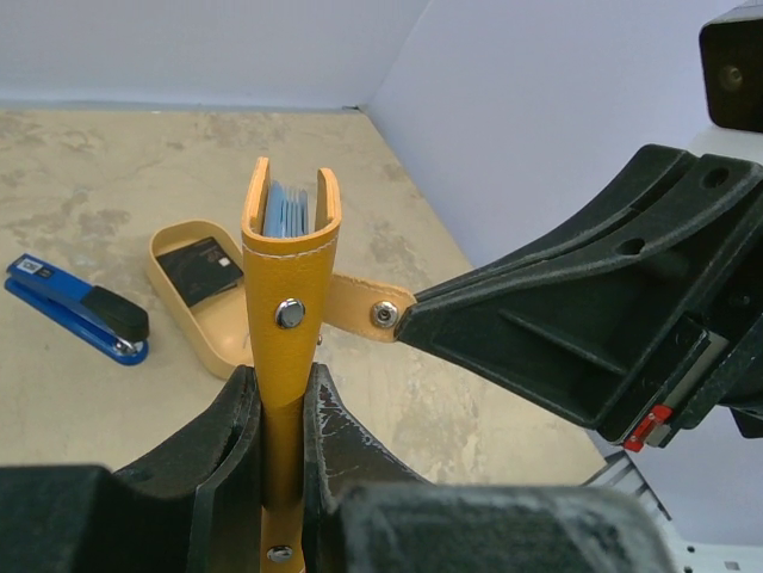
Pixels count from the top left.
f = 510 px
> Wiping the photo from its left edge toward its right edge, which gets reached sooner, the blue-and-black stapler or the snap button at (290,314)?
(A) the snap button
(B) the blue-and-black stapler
(B) the blue-and-black stapler
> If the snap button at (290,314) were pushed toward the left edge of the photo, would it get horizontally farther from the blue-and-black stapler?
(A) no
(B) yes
(A) no
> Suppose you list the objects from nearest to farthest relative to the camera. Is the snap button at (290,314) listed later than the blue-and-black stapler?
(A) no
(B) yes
(A) no
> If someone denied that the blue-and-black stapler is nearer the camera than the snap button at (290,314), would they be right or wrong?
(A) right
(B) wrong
(A) right
